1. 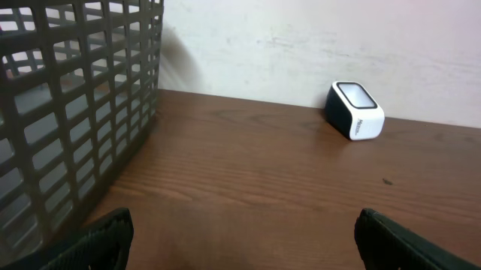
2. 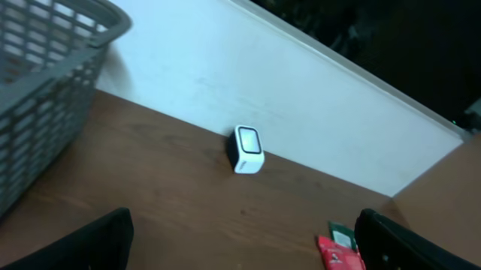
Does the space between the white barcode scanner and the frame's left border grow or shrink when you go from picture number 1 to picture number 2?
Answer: shrink
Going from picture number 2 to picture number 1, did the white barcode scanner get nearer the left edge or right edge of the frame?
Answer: right edge
